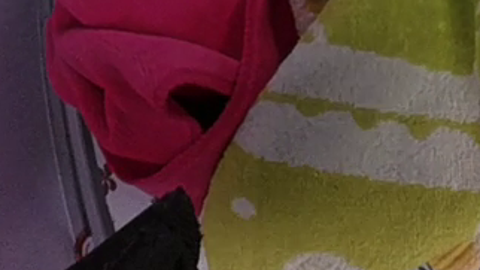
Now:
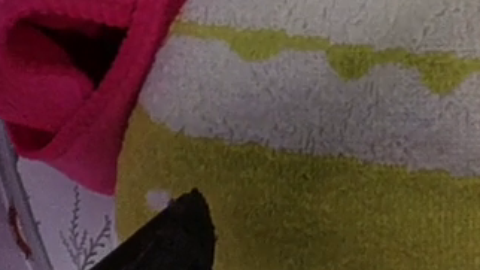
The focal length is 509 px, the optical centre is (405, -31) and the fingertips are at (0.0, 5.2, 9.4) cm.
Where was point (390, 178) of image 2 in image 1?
[388, 189]
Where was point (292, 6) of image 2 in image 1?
[333, 85]
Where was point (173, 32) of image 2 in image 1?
[261, 98]
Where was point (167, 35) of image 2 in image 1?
[256, 100]
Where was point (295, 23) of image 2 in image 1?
[334, 95]
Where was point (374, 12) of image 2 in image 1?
[380, 90]
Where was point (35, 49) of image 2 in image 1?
[175, 106]
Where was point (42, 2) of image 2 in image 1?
[190, 78]
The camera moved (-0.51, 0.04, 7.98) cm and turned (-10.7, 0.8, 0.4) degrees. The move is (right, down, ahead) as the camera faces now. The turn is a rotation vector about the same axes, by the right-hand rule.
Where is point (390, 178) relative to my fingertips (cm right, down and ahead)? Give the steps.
Same point in image 1: (388, 189)
Lens distortion: too large to triangulate
Depth by eye ≈ 10.5 cm
Right of the camera ≈ -0.3 cm
Down from the camera ≈ 4.6 cm
Offset = (right, down, depth) - fingertips = (-0.3, 4.6, 10.5) - (0.0, 5.2, 9.4) = (-0.3, -0.6, 1.1) cm
Between the fingers? maybe
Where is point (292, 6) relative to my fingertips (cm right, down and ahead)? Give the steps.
Same point in image 1: (333, 85)
Lens distortion: small
Corrected for the turn = (333, 85) rotated by (10.7, -0.8, -0.4) degrees = (328, -11)
Parallax in x = 328 - 292 = 36 px
Pixels from centre = 328 - 405 = -77 px
Depth = (focal length · move right - pixels from centre · move ahead) / parallax = (509 · (-0.51) - (-77) · 7.98) / 36 = (-259.59 - (-614.46)) / 36 = 354.87 / 36 = 9.9 cm
Right of the camera = (x - centre x) · depth / focal length = (292 - 405) · 9.9 / 509 = -2.2 cm
Down from the camera = (y - centre y) · depth / focal length = (6 - (-31)) · 9.9 / 509 = 0.7 cm
Offset = (right, down, depth) - fingertips = (-2.2, 0.7, 9.9) - (0.0, 5.2, 9.4) = (-2.2, -4.5, 0.5) cm
Between the fingers? no
